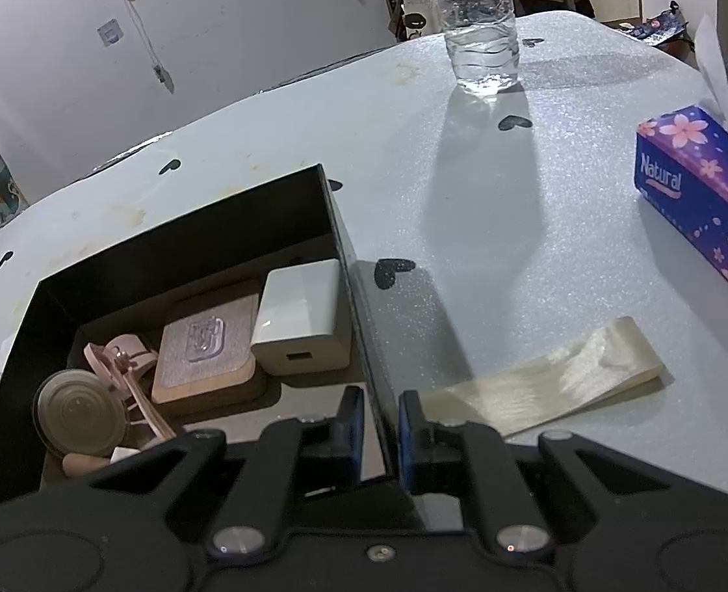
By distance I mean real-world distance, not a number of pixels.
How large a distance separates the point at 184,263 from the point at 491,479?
0.235 meters

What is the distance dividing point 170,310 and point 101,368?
0.059 metres

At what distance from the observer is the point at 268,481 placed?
0.069 metres

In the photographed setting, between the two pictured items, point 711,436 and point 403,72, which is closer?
point 711,436

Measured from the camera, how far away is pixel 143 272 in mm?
264

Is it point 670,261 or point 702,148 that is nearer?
point 702,148

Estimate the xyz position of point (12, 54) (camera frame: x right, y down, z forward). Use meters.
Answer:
(-0.894, -0.592, 0.862)

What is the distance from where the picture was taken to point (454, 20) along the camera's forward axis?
358 mm

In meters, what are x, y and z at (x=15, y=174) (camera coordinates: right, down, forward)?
(-0.984, -0.330, 1.068)

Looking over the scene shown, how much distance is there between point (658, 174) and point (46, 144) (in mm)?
1350

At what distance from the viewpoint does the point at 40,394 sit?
0.210m

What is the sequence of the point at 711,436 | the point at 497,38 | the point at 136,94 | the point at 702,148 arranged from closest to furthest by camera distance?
the point at 711,436
the point at 702,148
the point at 497,38
the point at 136,94

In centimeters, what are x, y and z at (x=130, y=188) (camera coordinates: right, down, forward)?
(-25.2, -11.3, 47.1)

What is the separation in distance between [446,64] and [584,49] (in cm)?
14.6

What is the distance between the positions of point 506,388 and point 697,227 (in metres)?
0.131

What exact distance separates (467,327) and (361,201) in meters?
0.135

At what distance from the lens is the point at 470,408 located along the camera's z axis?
19.8 cm

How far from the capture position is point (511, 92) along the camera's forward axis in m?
0.384

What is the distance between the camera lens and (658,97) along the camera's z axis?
322 millimetres

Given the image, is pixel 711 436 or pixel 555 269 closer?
pixel 711 436

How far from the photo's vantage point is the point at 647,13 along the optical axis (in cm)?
135.1

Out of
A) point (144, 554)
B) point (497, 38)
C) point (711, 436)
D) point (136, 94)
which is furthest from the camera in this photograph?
point (136, 94)

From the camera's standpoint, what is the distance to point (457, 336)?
8.97 inches
